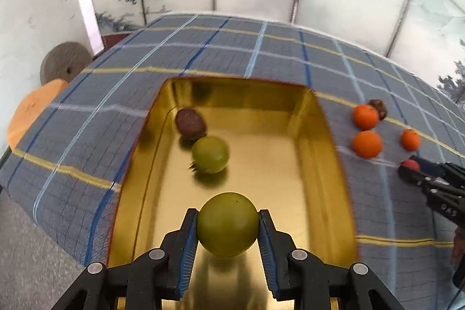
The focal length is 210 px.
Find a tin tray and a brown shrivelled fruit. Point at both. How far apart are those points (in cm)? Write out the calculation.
Tin tray: at (283, 164), depth ~ 21.8 cm
Brown shrivelled fruit: at (191, 126), depth ~ 21.4 cm
Difference in the image plane ~ 10.6 cm
Depth difference = 21.8 - 21.4 = 0.4 cm
Distance = sqrt(difference in the image plane**2 + depth difference**2) = sqrt(10.6**2 + 0.4**2) = 10.6 cm
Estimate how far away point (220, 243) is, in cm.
10.0
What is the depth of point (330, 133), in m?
0.18
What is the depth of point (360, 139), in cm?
21.8
